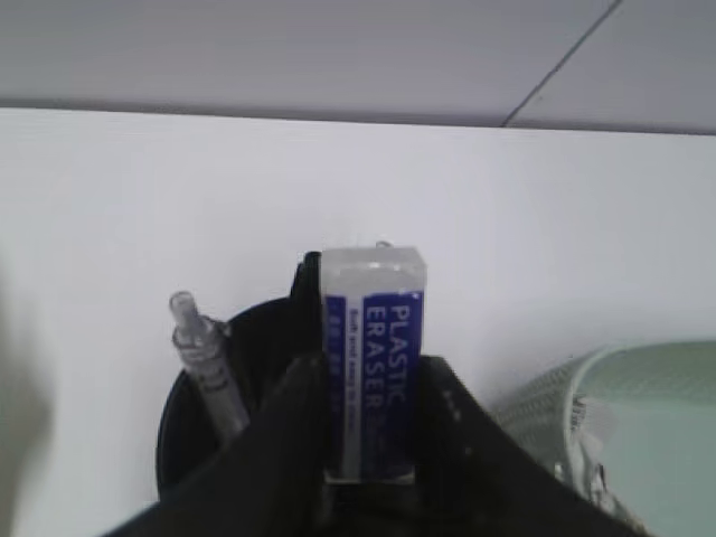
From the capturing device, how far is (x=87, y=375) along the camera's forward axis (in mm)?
239

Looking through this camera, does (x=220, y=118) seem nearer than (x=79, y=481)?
No

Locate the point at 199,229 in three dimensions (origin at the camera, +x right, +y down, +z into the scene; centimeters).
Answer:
(-7.9, -0.9, 27.4)

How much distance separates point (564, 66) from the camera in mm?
315

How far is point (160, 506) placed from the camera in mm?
67

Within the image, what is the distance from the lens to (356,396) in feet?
0.346

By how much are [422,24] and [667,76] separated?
0.171m

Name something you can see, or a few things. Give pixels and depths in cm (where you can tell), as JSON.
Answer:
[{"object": "pen", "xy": [207, 369]}, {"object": "blue-and-white eraser", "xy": [373, 360], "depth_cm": 10.4}]

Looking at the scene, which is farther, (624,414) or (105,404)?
(624,414)

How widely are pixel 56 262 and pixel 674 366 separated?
0.959ft

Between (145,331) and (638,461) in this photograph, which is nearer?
(145,331)

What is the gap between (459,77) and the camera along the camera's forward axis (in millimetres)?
312

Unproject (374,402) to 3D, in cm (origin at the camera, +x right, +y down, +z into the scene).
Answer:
(0.3, 3.0, 10.6)

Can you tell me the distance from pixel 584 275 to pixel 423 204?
0.348 feet

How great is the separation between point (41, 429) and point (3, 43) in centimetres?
16.1

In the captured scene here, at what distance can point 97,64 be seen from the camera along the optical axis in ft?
0.827

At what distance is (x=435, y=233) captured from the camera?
12.20 inches

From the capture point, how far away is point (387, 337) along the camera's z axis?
0.337 feet
